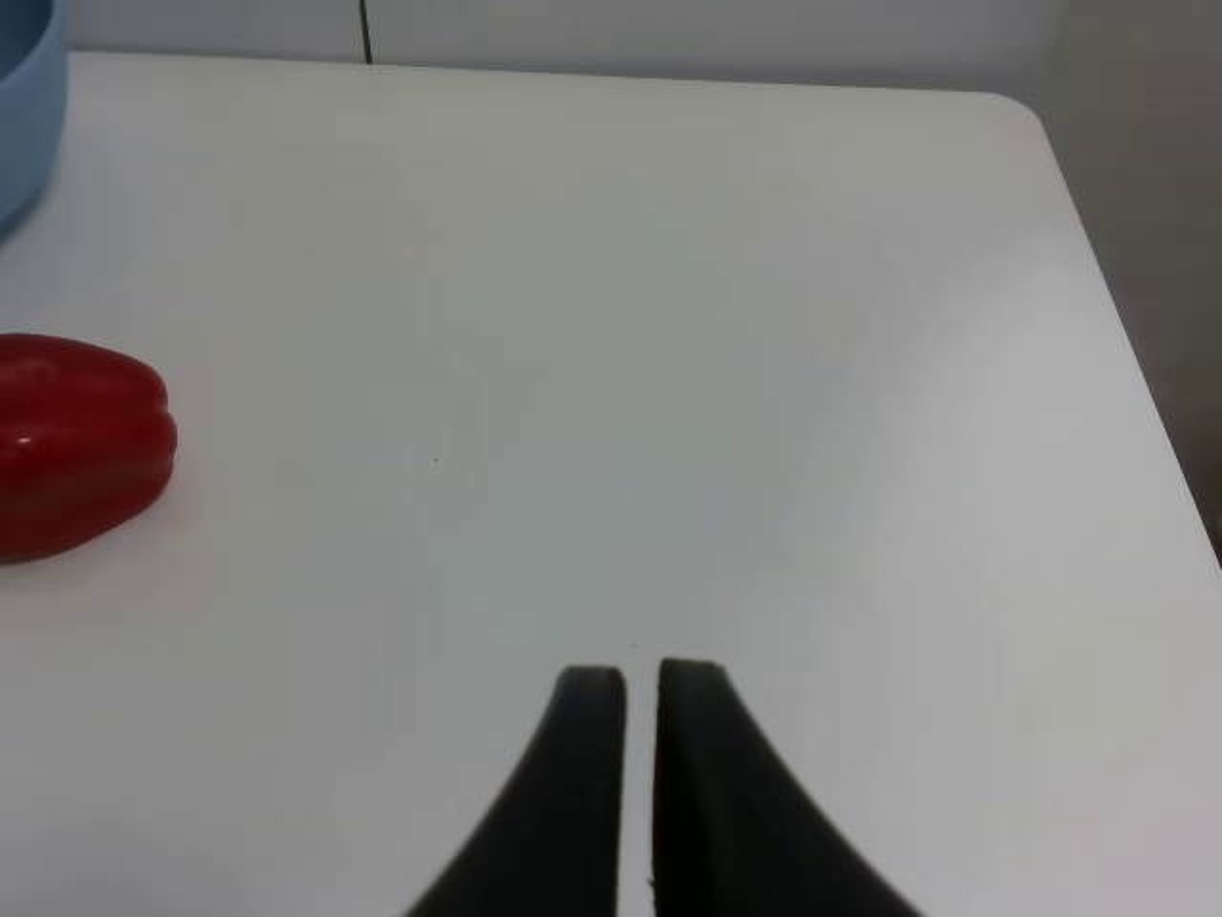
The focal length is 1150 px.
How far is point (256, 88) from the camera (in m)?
0.632
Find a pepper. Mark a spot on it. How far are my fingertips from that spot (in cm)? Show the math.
Where the fingertips would meet: pixel (651, 761), depth ≈ 12.0 cm
Pepper: pixel (86, 425), depth ≈ 39.3 cm
Ahead = object depth − fingertip depth = 39.3 − 12.0 = 27.3 cm
Right of the fingertips ≈ -18.1 cm
Down from the fingertips ≈ -4.4 cm
Distance = √(ahead² + right² + down²) = √(27.3² + (-18.1)² + (-4.4)²) = 33.0 cm
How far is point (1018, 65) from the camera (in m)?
0.654
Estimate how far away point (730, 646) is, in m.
0.403
